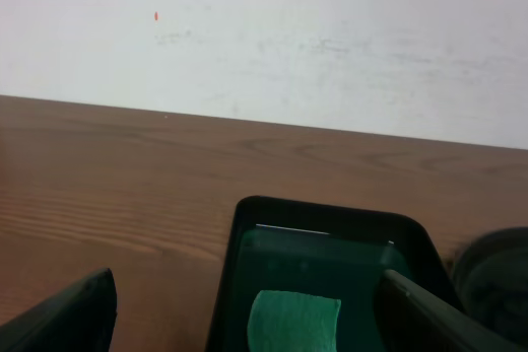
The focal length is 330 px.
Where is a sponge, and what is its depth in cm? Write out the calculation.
Location: (291, 321)
Opposite edges: (248, 320), (335, 325)
Apparent size = sqrt((335 - 248)^2 + (325 - 320)^2) = 87 px
Real size ≈ 6.3 cm
Distance = focal length * real size / apparent size = 330 * 6.3 / 87 = 23.9 cm
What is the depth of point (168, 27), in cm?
54.6
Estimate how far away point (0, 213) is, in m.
0.351
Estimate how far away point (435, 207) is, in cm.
42.5
